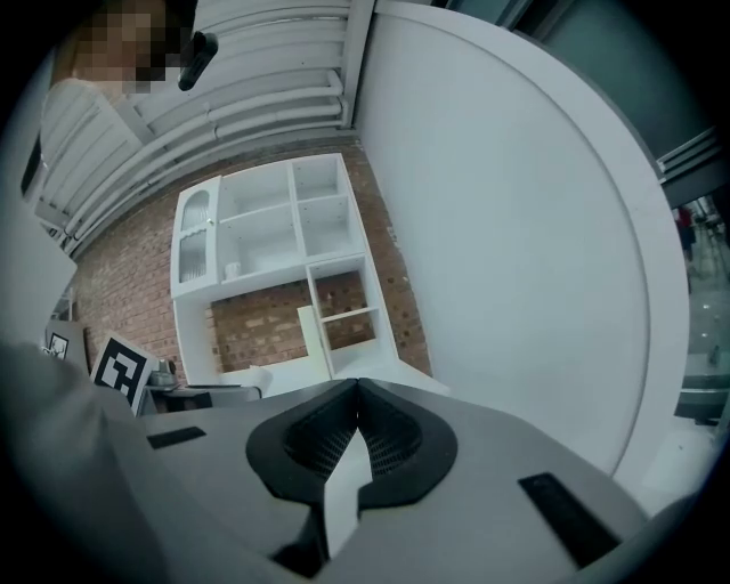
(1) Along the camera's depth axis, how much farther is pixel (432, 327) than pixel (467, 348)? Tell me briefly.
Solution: 24.5 cm more distance.
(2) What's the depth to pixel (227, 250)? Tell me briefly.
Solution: Estimated at 71.5 cm.
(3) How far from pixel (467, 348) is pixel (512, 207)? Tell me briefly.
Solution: roughly 58.4 cm
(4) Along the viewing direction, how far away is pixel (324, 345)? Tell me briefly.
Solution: Around 65.6 cm.
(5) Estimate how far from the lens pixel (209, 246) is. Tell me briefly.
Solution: I'd estimate 60.8 cm.
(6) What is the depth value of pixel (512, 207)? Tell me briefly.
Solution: Estimated at 36.4 cm.
